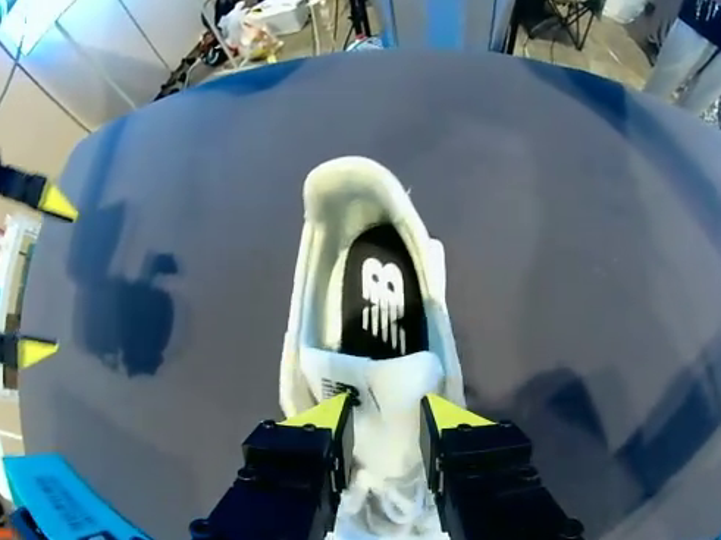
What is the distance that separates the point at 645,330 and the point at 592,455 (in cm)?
11.6

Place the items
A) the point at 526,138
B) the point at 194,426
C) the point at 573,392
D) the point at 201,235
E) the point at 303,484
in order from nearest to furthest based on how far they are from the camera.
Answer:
the point at 303,484
the point at 573,392
the point at 194,426
the point at 526,138
the point at 201,235

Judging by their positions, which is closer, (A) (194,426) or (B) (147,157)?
(A) (194,426)

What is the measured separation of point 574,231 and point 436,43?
0.58 meters

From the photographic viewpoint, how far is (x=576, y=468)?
6.33 inches

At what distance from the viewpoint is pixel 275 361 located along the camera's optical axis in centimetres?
23.5

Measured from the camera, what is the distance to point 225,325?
0.25 metres

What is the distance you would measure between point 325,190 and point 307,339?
0.08 metres

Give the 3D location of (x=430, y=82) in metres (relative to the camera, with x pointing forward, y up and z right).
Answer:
(0.296, 0.210, 0.074)

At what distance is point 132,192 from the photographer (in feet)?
1.13

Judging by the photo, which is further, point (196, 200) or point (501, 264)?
point (196, 200)

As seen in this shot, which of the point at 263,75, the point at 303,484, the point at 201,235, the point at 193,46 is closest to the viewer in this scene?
the point at 303,484

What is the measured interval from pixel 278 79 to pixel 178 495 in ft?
1.64

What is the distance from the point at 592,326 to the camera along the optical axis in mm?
193

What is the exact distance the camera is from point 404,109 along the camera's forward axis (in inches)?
11.36

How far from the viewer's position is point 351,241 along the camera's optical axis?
6.89 inches

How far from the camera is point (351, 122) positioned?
11.60 inches

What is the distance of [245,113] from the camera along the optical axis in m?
0.33

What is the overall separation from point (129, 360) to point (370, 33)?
1.27 meters

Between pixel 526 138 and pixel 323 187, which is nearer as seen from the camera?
pixel 323 187

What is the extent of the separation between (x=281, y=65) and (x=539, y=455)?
20.67 inches

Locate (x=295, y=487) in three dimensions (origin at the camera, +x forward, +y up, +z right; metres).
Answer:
(0.062, -0.053, -0.017)

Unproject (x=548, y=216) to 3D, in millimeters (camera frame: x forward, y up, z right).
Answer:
(227, 47, 159)
